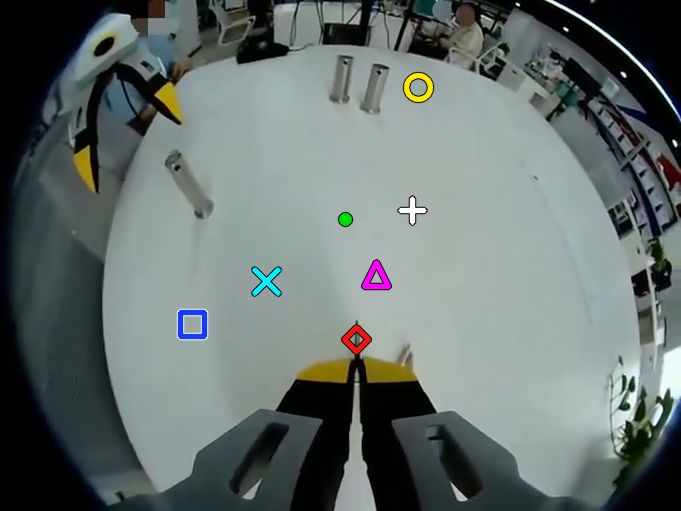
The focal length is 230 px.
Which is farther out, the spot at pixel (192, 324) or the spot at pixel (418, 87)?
the spot at pixel (418, 87)
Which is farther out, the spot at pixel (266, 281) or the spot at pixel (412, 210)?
the spot at pixel (412, 210)
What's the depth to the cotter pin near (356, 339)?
about 5.6 inches
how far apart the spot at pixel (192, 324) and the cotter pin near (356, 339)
about 4.6 inches
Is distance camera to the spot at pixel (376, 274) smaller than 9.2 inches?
yes
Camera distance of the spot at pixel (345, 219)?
about 6.8 inches
